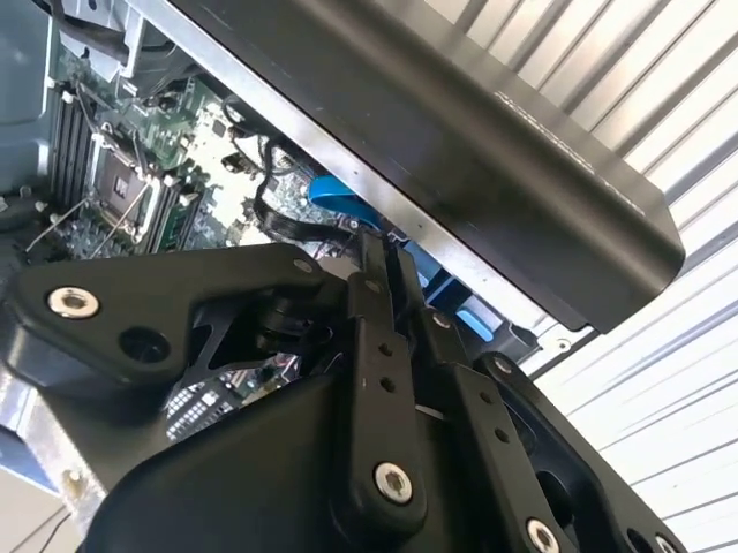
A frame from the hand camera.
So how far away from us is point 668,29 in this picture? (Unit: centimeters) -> 23.2 centimeters
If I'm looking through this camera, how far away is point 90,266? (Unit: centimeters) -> 7.8 centimeters
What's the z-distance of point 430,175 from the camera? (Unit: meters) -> 0.143 meters
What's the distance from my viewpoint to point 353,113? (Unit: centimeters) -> 14.4 centimeters
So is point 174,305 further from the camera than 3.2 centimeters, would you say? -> yes
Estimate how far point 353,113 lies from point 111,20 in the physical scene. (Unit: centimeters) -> 18.7 centimeters
